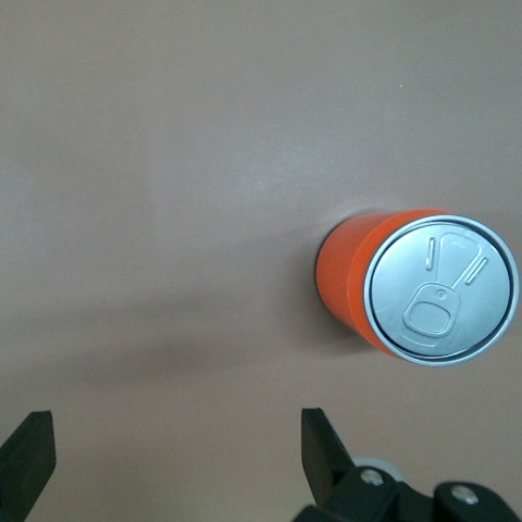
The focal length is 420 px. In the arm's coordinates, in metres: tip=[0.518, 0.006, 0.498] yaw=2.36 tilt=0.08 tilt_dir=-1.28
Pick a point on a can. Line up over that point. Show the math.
Can: pixel (421, 289)
Where the gripper would land: (219, 276)
Gap right in the picture ≈ 0.224 m
Gap up in the picture ≈ 0.006 m (measured parallel to the ground, though from here the point appears below the landing spot)
Picture right, in the arm's axes = (cos(yaw), sin(yaw)) = (cos(2.36), sin(2.36)) = (-0.710, 0.704)
Picture up, in the arm's axes = (-sin(yaw), cos(yaw)) = (-0.704, -0.710)
Move = gap right × picture right + gap up × picture up = 0.224 × (-0.710, 0.704) + 0.006 × (-0.704, -0.710) = (-0.163, 0.153) m
New position = tip + move = (0.518, 0.006) + (-0.163, 0.153) = (0.355, 0.159) m
Distance to move = √((-0.163)² + 0.153²) = 0.224 m
Lined up before the move (within 0.02 m)? 0.224 ≥ 0.02, so no
